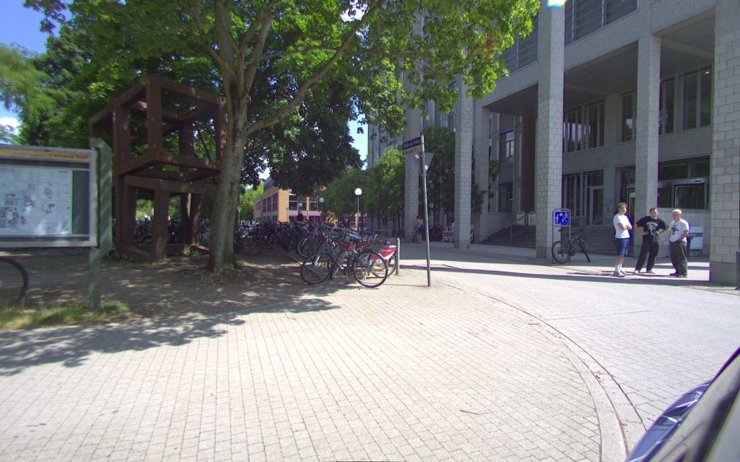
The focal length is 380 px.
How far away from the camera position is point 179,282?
707 cm

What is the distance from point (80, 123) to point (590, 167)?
2662 centimetres

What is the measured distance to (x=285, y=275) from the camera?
8366mm

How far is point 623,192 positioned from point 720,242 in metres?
15.5

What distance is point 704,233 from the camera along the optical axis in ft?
55.0

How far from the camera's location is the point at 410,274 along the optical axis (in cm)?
897

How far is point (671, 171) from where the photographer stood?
24.9 metres

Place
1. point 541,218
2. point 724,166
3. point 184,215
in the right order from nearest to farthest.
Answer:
point 724,166 → point 184,215 → point 541,218

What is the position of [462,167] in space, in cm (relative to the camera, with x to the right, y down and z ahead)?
(479, -281, 1880)

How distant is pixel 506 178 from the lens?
32221mm

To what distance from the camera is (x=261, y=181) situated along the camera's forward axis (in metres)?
22.6

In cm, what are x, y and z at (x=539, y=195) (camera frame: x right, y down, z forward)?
(647, -110, 1416)

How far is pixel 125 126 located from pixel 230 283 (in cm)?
708

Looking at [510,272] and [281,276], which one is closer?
[281,276]

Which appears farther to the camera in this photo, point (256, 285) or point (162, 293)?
point (256, 285)

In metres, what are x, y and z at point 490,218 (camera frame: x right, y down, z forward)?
(8.52, -0.51, 26.05)

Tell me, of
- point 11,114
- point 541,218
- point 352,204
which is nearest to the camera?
point 541,218

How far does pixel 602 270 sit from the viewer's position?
10871 millimetres

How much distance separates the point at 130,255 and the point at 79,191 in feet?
20.2

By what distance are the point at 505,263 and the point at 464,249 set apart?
5.58 m

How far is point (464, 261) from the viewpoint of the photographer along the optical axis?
12368 millimetres

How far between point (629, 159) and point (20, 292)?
2635 centimetres

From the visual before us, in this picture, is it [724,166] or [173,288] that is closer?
[173,288]
